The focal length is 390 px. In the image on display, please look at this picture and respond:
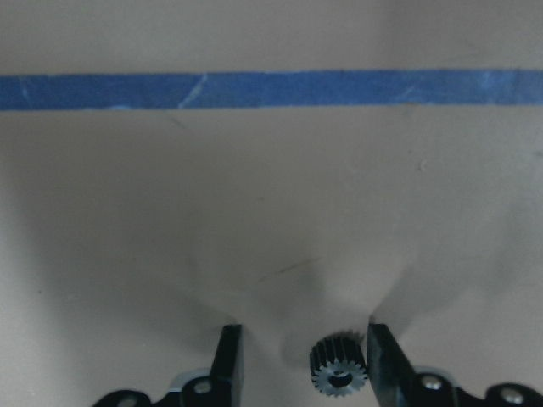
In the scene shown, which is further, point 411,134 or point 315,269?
point 315,269

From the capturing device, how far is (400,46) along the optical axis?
0.11m

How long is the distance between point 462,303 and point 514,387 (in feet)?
0.16

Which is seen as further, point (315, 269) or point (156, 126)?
point (315, 269)

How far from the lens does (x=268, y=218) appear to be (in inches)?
5.18

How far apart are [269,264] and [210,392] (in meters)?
0.05

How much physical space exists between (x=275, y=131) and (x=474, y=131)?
0.200 feet

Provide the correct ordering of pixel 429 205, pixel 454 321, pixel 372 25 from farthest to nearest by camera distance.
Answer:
pixel 454 321 > pixel 429 205 > pixel 372 25

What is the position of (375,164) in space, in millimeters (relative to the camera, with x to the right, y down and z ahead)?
(32, -13, 124)

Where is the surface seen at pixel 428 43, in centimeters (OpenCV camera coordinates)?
(4.3, -4.5, 10.9)

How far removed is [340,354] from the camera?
0.486 ft

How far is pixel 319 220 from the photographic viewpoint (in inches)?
5.22

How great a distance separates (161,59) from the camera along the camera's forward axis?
0.11 m

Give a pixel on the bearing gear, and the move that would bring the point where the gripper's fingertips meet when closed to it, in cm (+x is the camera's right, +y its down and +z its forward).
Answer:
(337, 373), offset (1.2, 0.7, -0.9)

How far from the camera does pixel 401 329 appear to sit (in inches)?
6.11

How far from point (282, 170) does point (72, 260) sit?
0.08m

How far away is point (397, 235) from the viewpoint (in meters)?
0.14

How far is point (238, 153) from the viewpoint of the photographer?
121mm
